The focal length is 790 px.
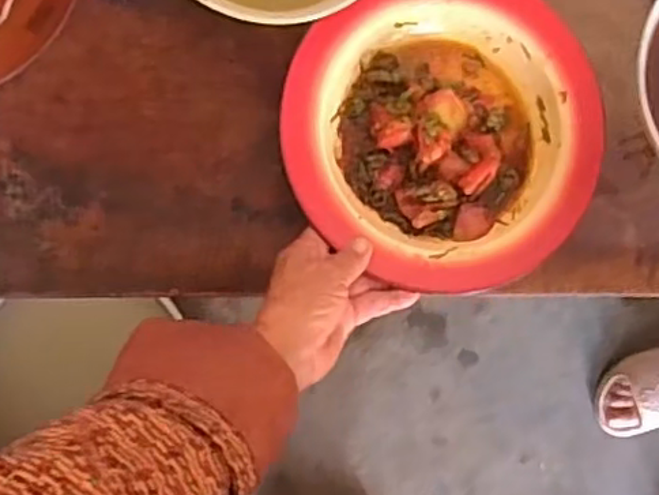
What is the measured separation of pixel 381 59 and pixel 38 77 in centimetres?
24.2

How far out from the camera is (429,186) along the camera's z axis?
0.57m

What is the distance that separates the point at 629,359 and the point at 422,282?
0.77 metres

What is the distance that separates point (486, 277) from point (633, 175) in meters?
0.15

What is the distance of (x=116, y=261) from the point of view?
23.22 inches

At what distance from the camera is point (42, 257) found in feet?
1.92

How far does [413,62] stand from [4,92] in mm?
289

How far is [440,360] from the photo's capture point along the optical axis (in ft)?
3.92

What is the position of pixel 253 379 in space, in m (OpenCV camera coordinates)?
(-0.040, 0.072, 0.448)

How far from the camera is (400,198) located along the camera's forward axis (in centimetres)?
57.4

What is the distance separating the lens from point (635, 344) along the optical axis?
1.27 meters

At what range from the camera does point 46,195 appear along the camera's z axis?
0.58 m

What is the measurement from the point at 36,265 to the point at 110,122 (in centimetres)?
11.5

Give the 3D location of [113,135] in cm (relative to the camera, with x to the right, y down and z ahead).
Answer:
(-15.0, -8.0, 57.8)

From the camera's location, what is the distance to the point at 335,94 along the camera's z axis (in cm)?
57.0

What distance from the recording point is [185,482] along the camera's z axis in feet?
1.30

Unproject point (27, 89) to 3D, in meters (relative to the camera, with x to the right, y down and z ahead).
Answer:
(-0.207, -0.111, 0.572)
